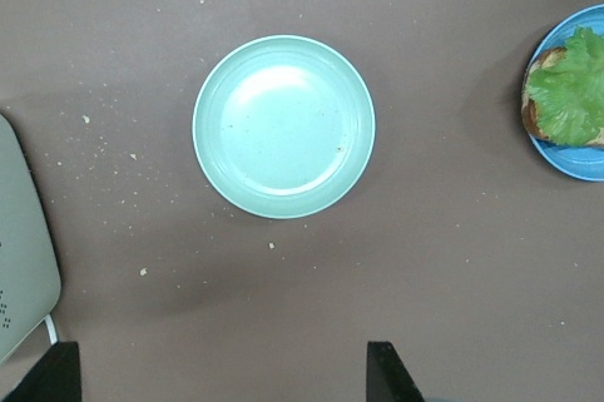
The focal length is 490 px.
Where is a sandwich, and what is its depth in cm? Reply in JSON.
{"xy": [582, 87], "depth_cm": 50.4}
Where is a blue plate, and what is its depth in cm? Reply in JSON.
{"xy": [283, 115], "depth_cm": 54.2}
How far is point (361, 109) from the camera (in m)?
0.54
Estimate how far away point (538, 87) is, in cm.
50.2
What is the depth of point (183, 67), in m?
0.54
